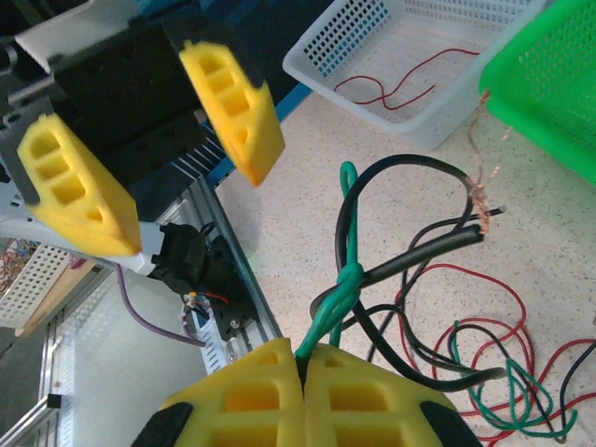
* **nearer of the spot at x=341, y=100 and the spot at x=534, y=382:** The spot at x=534, y=382.
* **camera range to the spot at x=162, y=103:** 184 mm.
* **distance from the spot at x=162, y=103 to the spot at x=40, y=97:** 52 mm.
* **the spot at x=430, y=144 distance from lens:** 482 mm.
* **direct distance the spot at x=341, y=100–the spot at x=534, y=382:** 393 mm.
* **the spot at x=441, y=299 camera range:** 408 mm.
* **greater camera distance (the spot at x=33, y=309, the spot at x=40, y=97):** The spot at x=33, y=309.
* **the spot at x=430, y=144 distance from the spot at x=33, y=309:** 997 mm.
